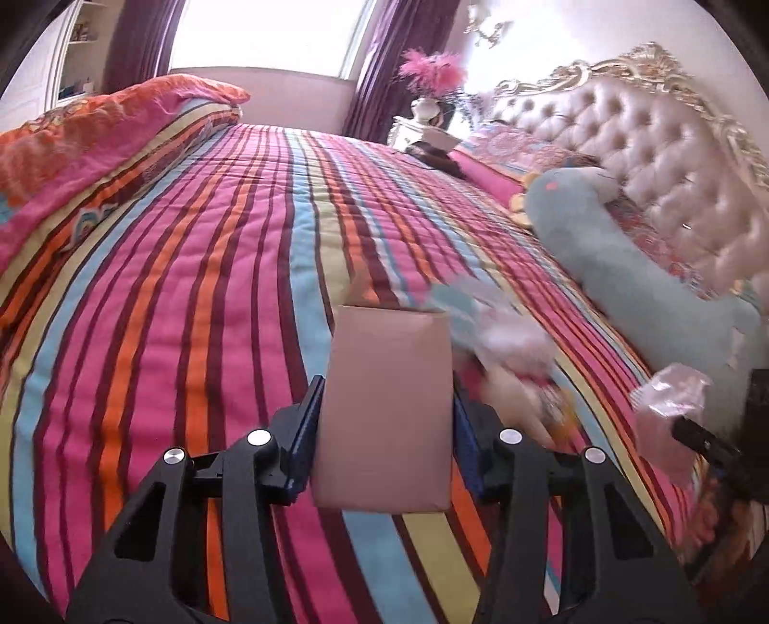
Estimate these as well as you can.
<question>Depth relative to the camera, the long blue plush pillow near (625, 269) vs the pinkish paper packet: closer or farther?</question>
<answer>farther</answer>
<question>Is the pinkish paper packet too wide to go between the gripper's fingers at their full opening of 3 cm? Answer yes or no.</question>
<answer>yes</answer>
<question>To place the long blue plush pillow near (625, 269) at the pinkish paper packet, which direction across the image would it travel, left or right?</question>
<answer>left</answer>
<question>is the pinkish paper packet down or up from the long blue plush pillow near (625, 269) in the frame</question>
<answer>down</answer>
